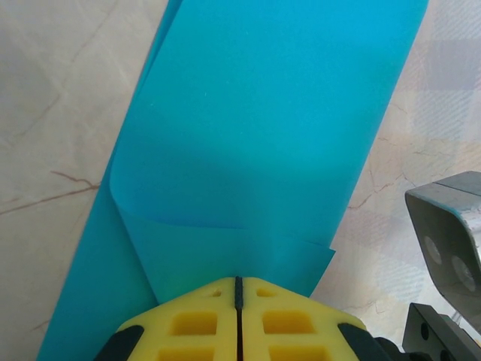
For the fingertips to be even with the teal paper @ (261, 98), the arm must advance 1.6 centimeters.
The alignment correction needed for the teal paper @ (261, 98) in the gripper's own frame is 0.6 centimeters right and 5.7 centimeters up.
